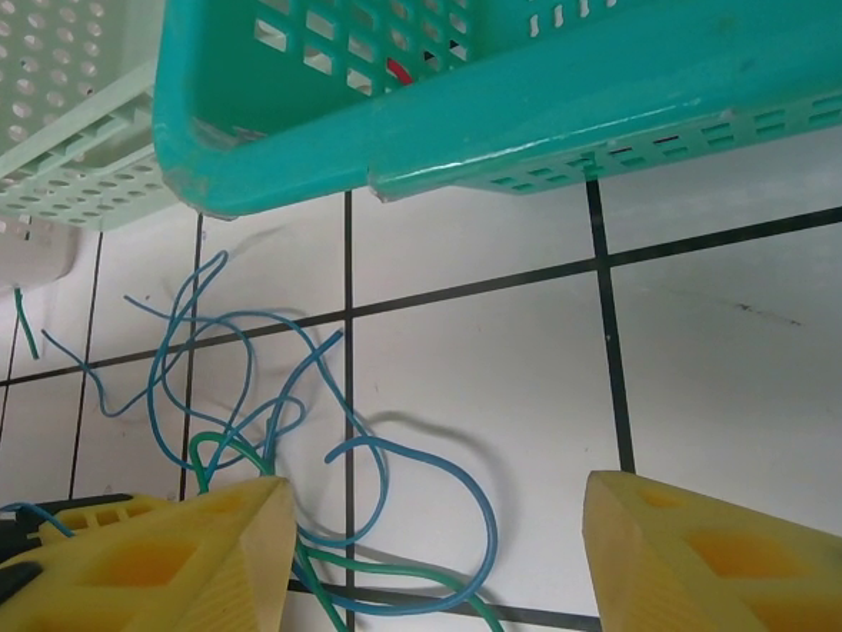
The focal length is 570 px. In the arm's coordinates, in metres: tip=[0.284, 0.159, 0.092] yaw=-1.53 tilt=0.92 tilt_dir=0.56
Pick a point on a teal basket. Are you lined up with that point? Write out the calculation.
Teal basket: at (541, 103)
Where the gripper would land if lowered vertically: (597, 485)
Error right in the picture ≈ 0.032 m (measured in the arm's xy plane; from this camera angle, the point appears left of the landing spot)
Error up in the picture ≈ 0.050 m
Picture right, in the arm's axes = (cos(yaw), sin(yaw)) = (cos(-1.53), sin(-1.53)) = (0.041, -0.999)
Picture up, in the arm's axes = (-sin(yaw), cos(yaw)) = (0.999, 0.041)
Move = error right * picture right + error up * picture up = 0.032 * (0.041, -0.999) + 0.050 * (0.999, 0.041) = (0.051, -0.030) m
Goal = tip + move = (0.284, 0.159) + (0.051, -0.030) = (0.335, 0.129) m
Distance to move = sqrt(0.051^2 + (-0.030)^2) = 0.059 m
Lined up (within 0.02 m)? 0.059 >= 0.02, so no
